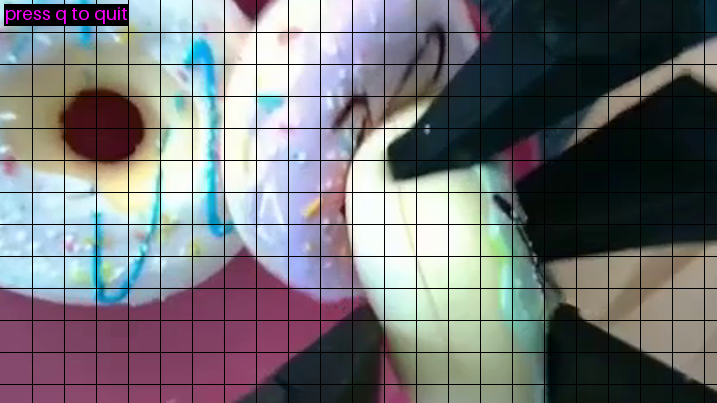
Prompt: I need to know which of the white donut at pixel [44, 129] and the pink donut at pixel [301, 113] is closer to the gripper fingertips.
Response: the pink donut

